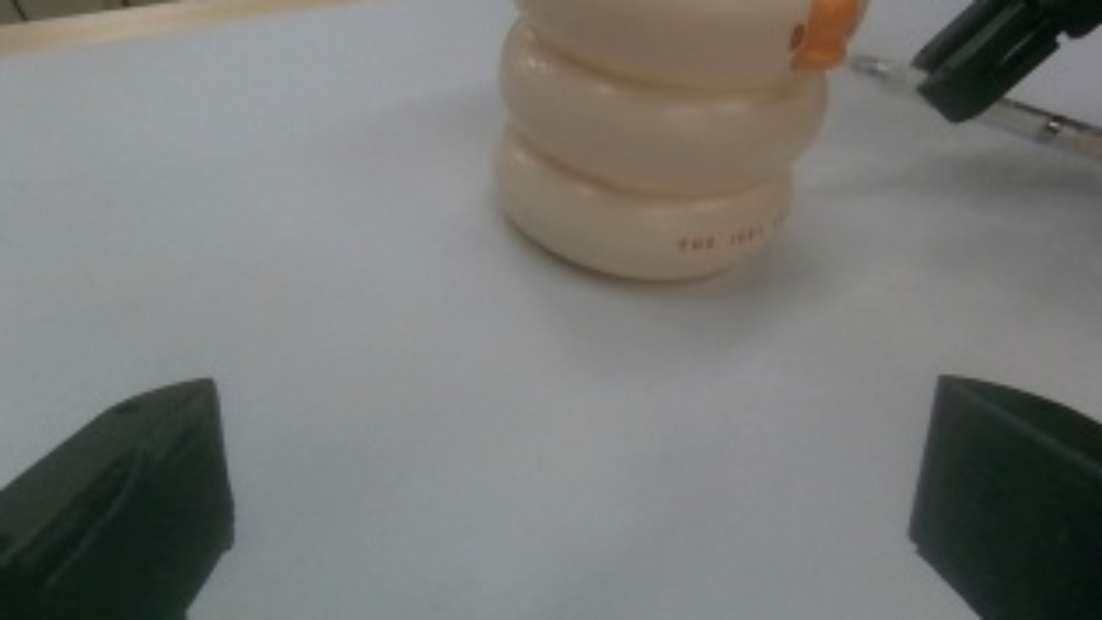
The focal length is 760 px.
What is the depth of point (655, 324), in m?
0.234
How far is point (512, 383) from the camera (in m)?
0.212
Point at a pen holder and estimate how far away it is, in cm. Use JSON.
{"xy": [680, 36], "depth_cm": 19.0}
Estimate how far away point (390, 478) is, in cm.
18.6
